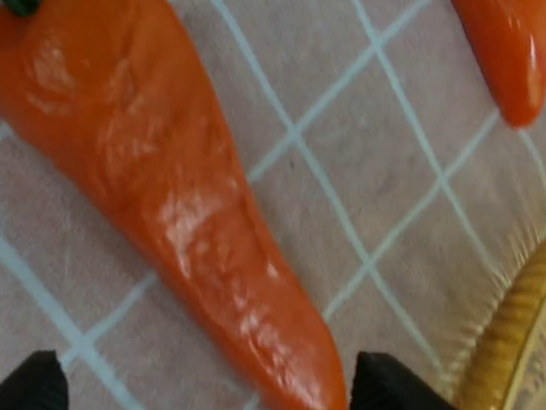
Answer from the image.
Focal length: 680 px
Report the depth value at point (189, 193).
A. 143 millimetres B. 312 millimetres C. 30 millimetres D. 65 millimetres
A.
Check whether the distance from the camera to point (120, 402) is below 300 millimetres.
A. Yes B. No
A.
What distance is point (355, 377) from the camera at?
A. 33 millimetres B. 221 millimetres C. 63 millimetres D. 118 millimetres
D.
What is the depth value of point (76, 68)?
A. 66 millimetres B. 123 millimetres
B.
